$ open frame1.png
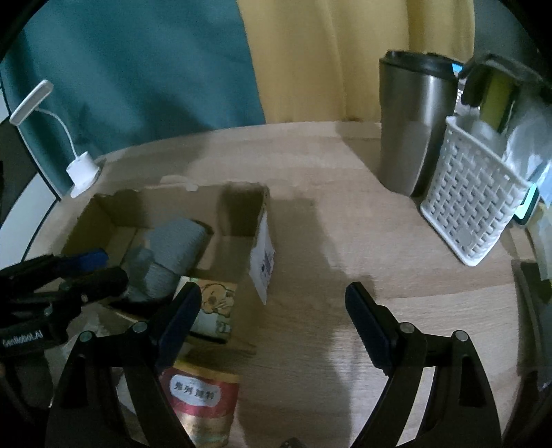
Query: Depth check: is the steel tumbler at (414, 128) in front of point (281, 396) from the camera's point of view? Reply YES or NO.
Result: NO
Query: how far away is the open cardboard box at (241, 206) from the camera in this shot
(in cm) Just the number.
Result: 18.5
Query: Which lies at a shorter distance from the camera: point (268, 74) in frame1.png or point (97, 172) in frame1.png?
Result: point (268, 74) in frame1.png
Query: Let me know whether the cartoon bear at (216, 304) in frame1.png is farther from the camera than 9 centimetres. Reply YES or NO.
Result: YES
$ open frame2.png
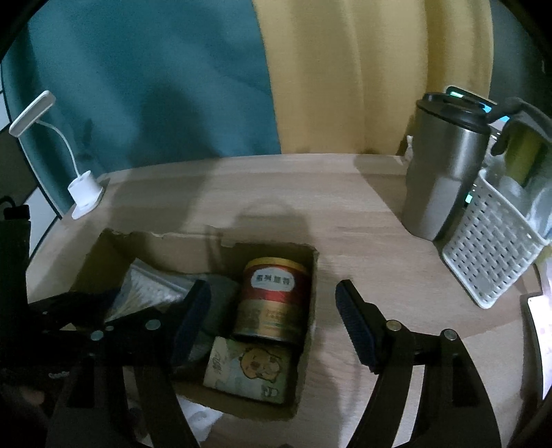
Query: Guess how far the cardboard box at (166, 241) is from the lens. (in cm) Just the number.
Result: 18.9
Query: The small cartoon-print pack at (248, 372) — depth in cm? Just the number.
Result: 12.7
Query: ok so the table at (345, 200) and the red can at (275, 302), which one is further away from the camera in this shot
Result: table
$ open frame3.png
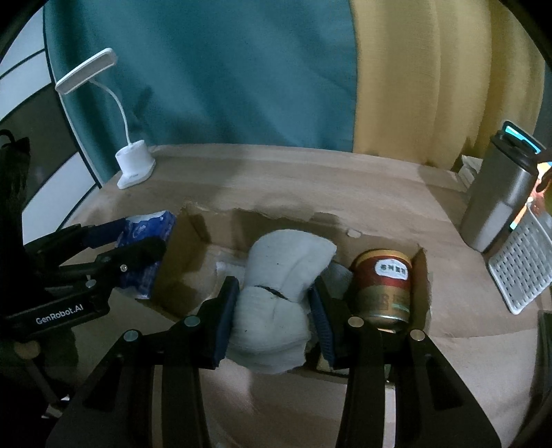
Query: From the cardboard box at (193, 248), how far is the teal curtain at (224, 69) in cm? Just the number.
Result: 34.4
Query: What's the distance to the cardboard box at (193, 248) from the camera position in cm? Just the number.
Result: 26.0
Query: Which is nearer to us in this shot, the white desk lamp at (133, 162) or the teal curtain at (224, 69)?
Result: teal curtain
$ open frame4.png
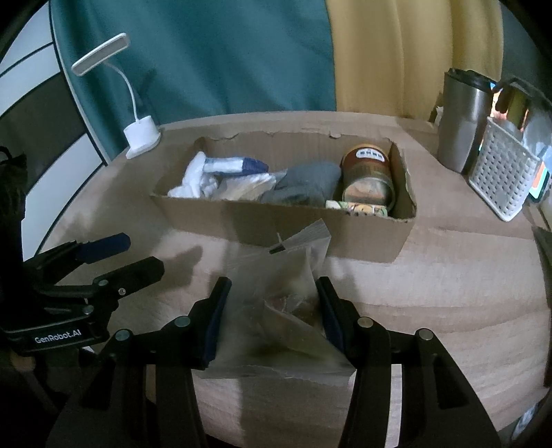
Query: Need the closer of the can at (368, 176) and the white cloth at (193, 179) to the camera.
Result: can
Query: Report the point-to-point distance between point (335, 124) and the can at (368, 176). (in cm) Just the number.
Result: 27.1
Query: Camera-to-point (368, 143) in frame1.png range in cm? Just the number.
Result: 30.9
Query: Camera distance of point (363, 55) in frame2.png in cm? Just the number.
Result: 22.4
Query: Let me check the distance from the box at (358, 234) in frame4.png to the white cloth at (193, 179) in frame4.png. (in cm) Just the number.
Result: 19.0
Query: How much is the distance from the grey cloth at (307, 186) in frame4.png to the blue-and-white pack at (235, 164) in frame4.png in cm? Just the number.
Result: 7.9
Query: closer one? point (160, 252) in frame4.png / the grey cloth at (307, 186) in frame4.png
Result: grey cloth at (307, 186) in frame4.png
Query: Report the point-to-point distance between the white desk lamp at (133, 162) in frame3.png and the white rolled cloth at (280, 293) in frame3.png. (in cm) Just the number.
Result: 49.9
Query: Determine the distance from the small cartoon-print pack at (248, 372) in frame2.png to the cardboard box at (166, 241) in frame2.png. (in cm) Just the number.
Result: 14.1
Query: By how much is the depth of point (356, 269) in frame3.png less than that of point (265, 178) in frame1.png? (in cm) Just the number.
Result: 10.5
